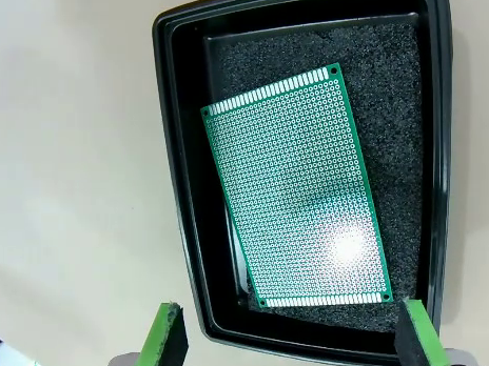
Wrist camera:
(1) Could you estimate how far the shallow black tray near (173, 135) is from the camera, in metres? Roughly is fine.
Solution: about 0.19 m
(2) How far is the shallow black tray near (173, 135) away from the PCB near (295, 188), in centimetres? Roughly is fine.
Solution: about 7 cm
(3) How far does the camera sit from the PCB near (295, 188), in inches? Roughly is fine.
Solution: about 8 in
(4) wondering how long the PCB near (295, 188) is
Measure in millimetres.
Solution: about 122 mm
